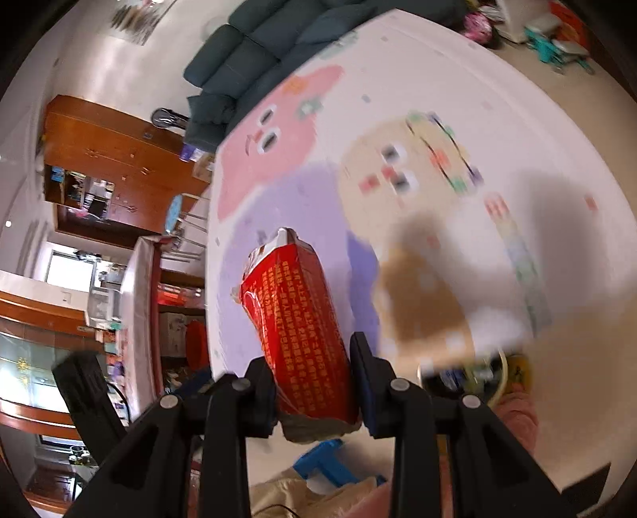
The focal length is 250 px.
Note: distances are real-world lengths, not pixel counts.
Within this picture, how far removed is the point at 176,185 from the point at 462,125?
9.103 ft

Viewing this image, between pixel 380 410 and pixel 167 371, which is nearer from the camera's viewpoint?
pixel 380 410

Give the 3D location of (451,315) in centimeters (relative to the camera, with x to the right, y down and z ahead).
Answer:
(11.3, 3.5, 18.6)

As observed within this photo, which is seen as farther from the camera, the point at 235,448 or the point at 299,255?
the point at 299,255

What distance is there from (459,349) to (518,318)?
0.059 metres

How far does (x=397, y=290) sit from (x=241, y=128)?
1.996ft

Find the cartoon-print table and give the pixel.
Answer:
[517, 99]

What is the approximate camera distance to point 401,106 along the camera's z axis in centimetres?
25.0

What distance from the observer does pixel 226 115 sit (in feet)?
4.521

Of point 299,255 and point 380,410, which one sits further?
point 299,255

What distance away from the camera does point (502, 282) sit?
16.0 cm

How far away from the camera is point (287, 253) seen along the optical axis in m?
0.112

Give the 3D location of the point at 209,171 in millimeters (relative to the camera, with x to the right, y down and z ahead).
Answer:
(-1024, -960, 1964)

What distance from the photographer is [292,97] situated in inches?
16.68

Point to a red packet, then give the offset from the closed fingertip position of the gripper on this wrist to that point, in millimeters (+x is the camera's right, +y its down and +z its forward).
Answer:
[296,314], offset (-10, -20, -32)

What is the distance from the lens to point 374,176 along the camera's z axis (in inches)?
10.29

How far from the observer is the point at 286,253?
0.112 m

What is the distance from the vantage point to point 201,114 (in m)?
1.273

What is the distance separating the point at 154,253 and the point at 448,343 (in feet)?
4.246
